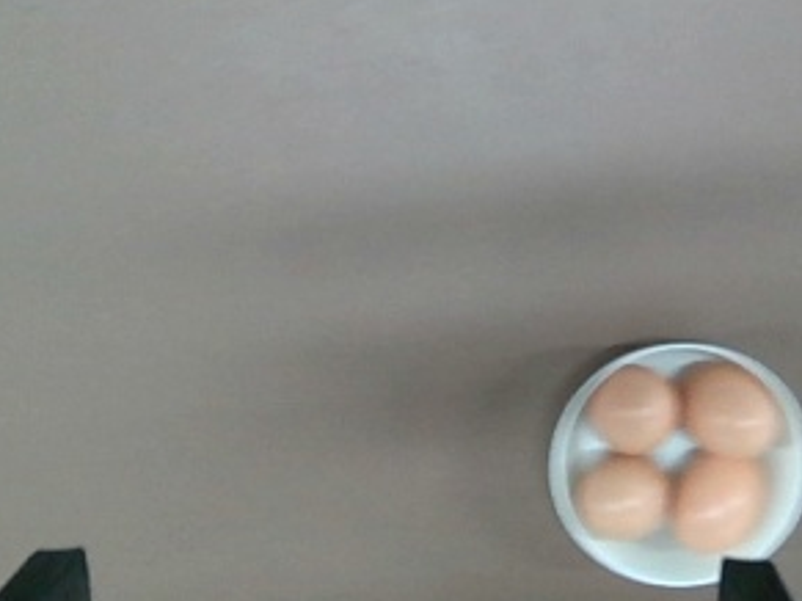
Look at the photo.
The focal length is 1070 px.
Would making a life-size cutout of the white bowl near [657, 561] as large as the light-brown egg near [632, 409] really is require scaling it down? Yes
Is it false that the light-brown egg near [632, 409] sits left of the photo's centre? Yes
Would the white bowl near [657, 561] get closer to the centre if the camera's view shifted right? Yes
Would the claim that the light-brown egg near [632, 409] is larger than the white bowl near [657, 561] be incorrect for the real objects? Yes
